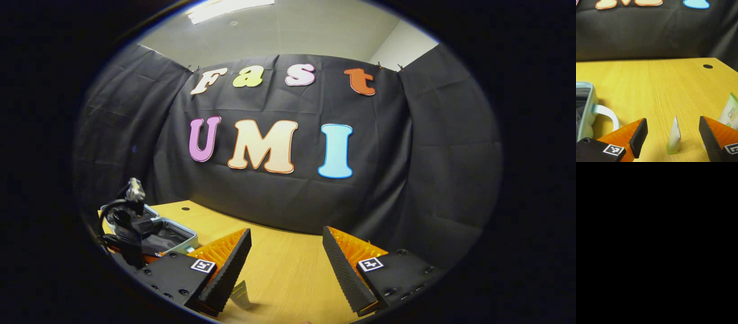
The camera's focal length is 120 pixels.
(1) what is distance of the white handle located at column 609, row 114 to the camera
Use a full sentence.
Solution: From where the picture was taken, the white handle located at column 609, row 114 is about 23.6 centimeters away.
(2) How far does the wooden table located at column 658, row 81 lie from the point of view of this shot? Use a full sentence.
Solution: The distance between the camera and the wooden table located at column 658, row 81 comes out to 44.6 centimeters.
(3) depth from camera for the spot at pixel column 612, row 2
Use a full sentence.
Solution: The camera is separated from the spot at pixel column 612, row 2 by 43.6 centimeters.
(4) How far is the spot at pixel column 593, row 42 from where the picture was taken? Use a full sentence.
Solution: The distance between the lens and the spot at pixel column 593, row 42 is 55.5 centimeters.
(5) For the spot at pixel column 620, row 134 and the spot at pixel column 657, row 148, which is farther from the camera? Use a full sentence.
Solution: Seen from the camera, of the spot at pixel column 620, row 134 and the spot at pixel column 657, row 148 the further one is the spot at pixel column 657, row 148.
